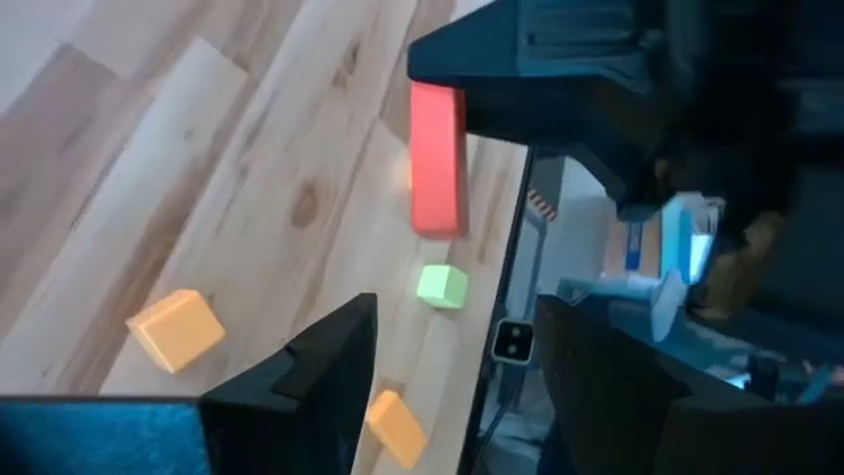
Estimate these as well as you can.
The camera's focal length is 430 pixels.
(1) Suppose the wrist-camera picture is spun 180 degrees. Of the orange block seen at (177, 330) or the red block seen at (438, 103), which ends up closer to the image's bottom?
Solution: the red block
(2) Was the camera aimed too far left to have the orange block seen at (177, 330) centred?
Solution: no
(3) To centre the orange block seen at (177, 330) in a zoomed-in view, which direction should the image itself be dragged, left or right?
Solution: right
(4) If the lens is focused on the red block seen at (438, 103), should I tell the photographer to turn the focus nearer or farther to sharpen the orange block seen at (177, 330)?
Solution: farther
